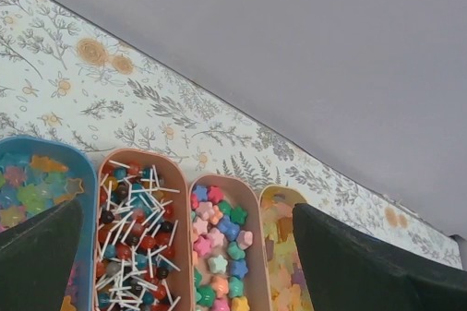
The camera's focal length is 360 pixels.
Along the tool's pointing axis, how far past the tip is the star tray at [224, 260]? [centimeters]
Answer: approximately 10.4 centimeters
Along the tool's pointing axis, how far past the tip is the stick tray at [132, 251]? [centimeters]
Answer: approximately 8.2 centimeters
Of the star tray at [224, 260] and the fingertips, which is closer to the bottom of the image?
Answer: the star tray at [224, 260]
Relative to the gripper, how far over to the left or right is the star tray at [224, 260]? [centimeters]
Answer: right: 4.2 centimeters
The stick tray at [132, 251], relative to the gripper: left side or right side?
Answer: left
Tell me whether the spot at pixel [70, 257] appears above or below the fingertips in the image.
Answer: below
